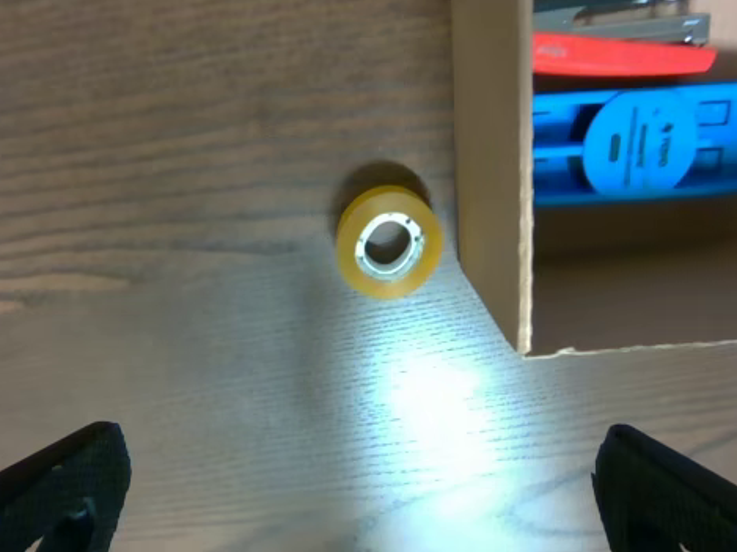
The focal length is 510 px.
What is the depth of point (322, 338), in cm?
29.4
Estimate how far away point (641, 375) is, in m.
0.314
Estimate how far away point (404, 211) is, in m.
0.251
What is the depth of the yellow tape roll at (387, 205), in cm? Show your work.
True size: about 5.5 cm
Edge pixels: (348, 282), (425, 204)
Size in the image = sqrt((425 - 348)^2 + (282 - 204)^2) = 110 px
Depth = focal length * true size / size in the image = 510 * 5.5 / 110 = 25.5 cm
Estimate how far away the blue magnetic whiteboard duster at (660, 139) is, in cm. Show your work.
True size: about 5.1 cm
Edge pixels: (657, 90), (664, 198)
Size in the image = sqrt((664 - 657)^2 + (198 - 90)^2) = 108 px
Depth = focal length * true size / size in the image = 510 * 5.1 / 108 = 24.1 cm
